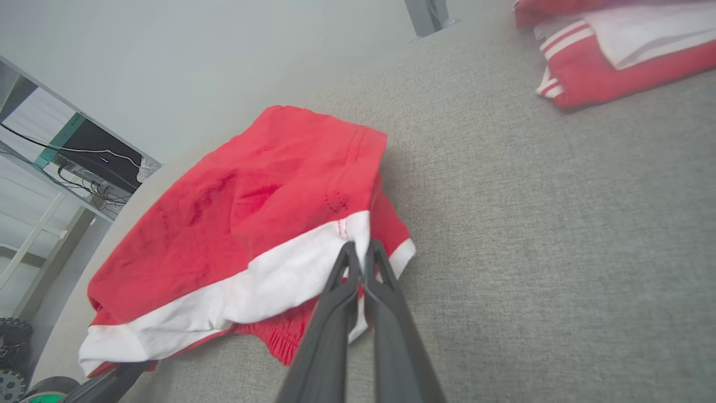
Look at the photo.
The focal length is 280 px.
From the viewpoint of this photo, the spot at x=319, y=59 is 24.0in away.
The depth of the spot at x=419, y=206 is 6.7in.
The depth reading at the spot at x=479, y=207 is 5.9in.
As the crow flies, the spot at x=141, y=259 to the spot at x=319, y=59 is 23.1in.
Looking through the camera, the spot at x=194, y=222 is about 6.7in away.
